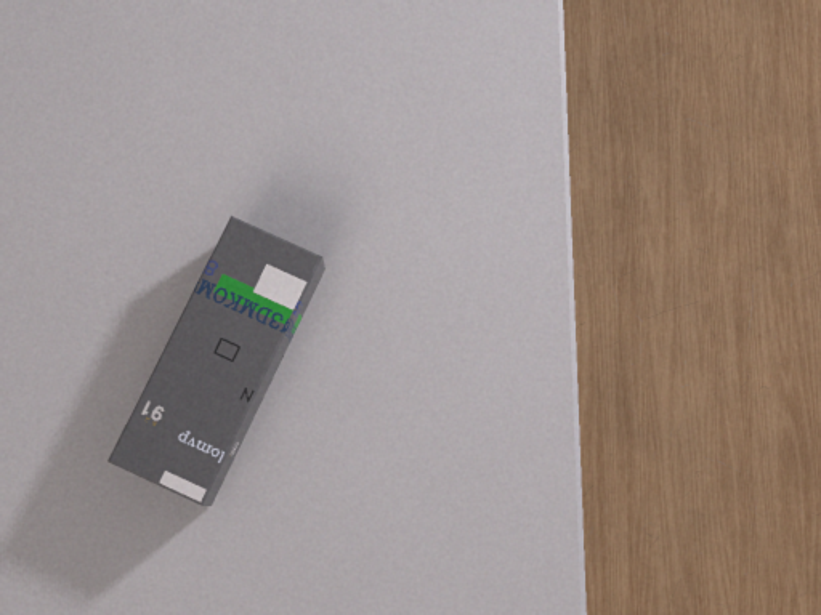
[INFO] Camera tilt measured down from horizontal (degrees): 79°
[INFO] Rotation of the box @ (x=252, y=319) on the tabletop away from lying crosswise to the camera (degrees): 66°
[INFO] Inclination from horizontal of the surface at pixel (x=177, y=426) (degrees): 0°
